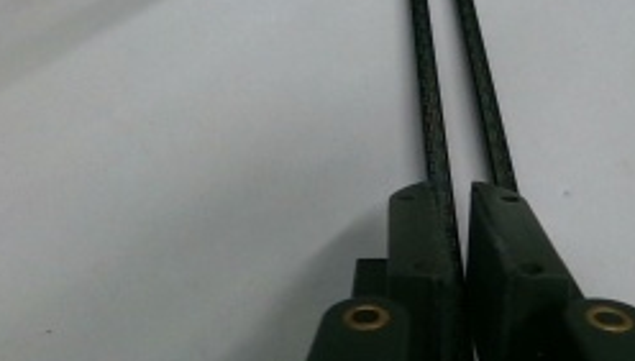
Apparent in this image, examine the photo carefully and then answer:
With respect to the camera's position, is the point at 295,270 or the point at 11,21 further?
the point at 11,21

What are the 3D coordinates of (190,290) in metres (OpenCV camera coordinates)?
(-0.023, 0.021, 0.108)

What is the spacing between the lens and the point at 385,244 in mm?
108

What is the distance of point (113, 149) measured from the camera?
0.408ft

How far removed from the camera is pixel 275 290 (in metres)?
0.107

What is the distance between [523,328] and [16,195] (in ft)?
0.333

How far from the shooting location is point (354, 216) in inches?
4.45

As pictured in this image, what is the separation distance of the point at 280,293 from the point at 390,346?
46 millimetres

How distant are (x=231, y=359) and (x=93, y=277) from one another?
0.031m

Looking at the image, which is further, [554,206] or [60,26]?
[60,26]

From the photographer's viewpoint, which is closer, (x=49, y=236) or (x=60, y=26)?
(x=49, y=236)

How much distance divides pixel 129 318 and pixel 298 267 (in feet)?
0.104

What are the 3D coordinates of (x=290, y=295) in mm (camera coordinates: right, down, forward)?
(-5, 22, 106)

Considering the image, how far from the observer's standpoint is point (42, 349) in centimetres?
10.5

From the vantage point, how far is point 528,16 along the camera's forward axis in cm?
13.5

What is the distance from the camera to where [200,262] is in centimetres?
11.1

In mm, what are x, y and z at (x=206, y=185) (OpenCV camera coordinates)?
(-22, 1, 119)

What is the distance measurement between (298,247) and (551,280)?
0.175ft

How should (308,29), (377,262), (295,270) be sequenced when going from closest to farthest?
(377,262) < (295,270) < (308,29)

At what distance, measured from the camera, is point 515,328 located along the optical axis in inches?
2.86

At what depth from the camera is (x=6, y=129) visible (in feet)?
0.422

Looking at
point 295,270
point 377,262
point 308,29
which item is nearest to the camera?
point 377,262
